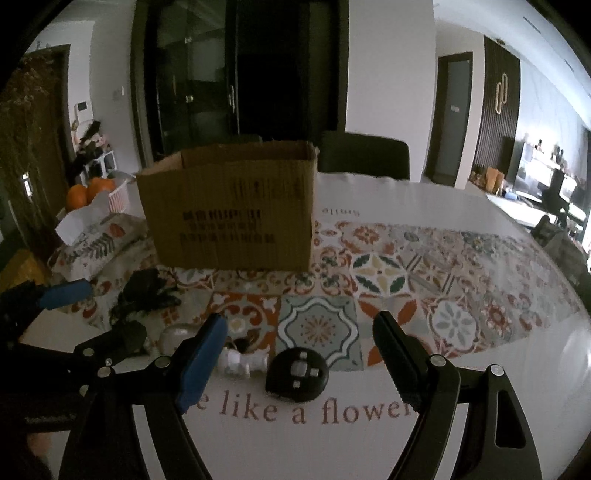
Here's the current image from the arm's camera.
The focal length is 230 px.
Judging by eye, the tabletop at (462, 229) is 42.2 cm from the camera.
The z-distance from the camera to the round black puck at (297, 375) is 17.4 cm.
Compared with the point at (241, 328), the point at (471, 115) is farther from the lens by 149.2 cm.
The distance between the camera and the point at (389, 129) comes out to 123.6 cm.
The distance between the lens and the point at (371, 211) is 46.4 cm.
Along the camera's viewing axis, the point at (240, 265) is 30.6 cm out.
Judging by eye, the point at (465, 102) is 188.3 cm from the camera.
